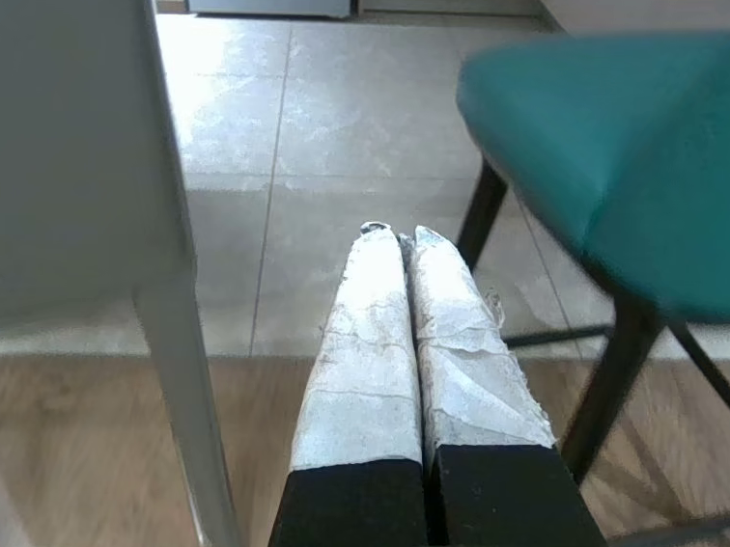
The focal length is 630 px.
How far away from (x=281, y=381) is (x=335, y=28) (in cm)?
159.7

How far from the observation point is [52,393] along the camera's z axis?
1.02 metres

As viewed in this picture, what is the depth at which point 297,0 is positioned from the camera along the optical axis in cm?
229.5

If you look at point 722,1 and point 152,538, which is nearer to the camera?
point 152,538

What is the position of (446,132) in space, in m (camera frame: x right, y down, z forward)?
(0.223, -0.386, 1.742)

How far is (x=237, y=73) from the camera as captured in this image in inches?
77.04

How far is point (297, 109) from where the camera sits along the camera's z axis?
1805mm

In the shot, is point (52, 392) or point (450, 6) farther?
point (450, 6)

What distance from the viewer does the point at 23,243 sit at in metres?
0.39

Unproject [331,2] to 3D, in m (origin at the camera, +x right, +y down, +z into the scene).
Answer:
(-0.122, -0.991, 2.309)

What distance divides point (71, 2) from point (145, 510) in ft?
2.48

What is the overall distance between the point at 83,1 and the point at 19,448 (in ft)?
2.74

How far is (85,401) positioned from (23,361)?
0.15 m

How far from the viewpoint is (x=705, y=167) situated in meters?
0.38

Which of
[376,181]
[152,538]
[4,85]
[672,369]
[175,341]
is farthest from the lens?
[376,181]

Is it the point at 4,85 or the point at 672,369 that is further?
the point at 672,369

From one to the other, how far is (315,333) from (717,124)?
0.87 m

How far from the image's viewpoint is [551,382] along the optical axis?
1.10m

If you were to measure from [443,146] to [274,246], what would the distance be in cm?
59.9

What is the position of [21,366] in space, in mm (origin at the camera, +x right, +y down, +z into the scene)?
(-588, 159, 1057)

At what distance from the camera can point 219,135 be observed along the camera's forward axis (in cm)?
167.1

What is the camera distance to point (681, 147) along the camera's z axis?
15.08 inches

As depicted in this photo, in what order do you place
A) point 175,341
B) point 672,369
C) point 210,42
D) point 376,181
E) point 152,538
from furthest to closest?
point 210,42 > point 376,181 > point 672,369 > point 152,538 > point 175,341
